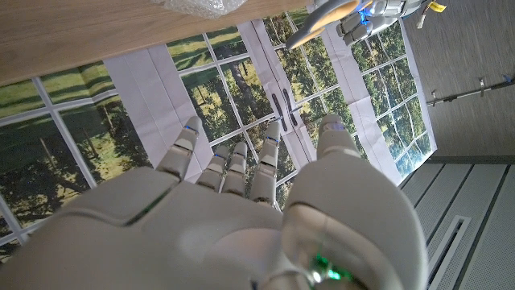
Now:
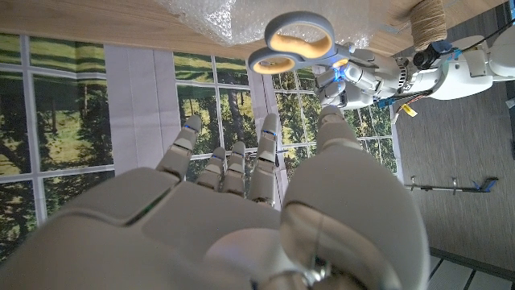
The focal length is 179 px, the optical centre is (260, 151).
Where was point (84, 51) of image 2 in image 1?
[89, 74]
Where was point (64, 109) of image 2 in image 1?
[96, 134]
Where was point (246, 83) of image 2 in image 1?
[244, 50]
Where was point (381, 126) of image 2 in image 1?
[393, 47]
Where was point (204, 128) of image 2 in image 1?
[219, 110]
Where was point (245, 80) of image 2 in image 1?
[243, 47]
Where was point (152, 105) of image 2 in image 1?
[166, 104]
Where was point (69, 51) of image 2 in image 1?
[77, 78]
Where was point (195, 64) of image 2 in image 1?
[190, 49]
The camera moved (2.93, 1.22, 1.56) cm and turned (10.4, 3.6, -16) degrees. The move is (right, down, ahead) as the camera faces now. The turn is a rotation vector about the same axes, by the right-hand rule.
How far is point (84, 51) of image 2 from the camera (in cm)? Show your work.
Same point in image 1: (89, 74)
Lens distortion: small, but non-square pixels can throw off triangulation
Estimated depth ≈ 40.6 cm
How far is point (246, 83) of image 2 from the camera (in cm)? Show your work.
Same point in image 1: (244, 50)
Lens distortion: small, but non-square pixels can throw off triangulation
Estimated depth ≈ 60.9 cm
